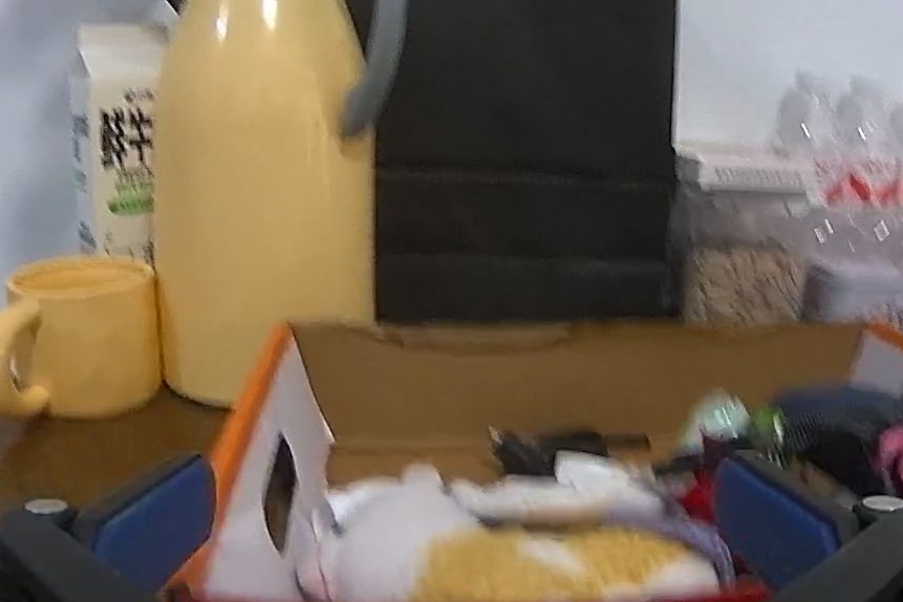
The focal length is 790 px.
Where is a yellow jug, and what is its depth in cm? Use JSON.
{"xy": [270, 97], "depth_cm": 42.0}
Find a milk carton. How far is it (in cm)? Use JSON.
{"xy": [112, 87], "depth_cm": 48.6}
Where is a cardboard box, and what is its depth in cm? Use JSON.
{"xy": [340, 405], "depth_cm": 39.3}
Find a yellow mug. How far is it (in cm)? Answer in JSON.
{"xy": [71, 348], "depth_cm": 40.9}
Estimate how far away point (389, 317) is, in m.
0.595
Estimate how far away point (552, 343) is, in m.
0.397
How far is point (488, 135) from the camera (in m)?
0.579
